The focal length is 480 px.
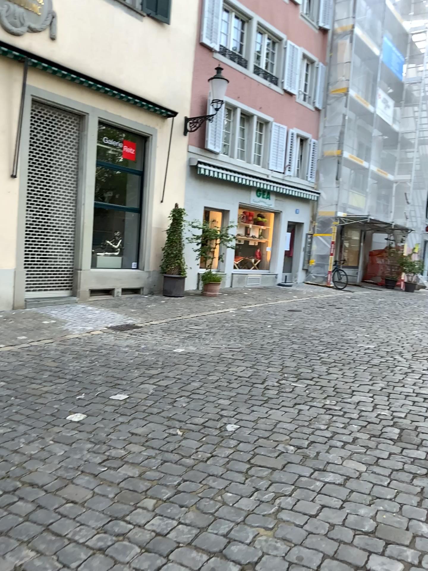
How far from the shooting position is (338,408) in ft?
12.9

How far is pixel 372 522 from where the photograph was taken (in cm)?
232

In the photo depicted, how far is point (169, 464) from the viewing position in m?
2.93

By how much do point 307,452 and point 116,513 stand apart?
4.23 ft

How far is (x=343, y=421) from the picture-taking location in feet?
11.9

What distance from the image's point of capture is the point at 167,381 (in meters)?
4.72

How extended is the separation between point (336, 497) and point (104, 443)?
156cm

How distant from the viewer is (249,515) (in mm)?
2361

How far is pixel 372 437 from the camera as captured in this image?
333cm

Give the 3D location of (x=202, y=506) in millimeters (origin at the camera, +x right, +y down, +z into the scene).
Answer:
(-62, 1144, 2447)

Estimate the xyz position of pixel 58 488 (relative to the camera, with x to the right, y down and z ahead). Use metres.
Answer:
(-0.88, 1.14, 2.65)

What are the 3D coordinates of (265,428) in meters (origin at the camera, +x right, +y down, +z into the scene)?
(0.37, 1.06, 3.50)

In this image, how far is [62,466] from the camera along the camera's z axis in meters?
2.92

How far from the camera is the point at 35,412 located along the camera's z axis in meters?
3.85
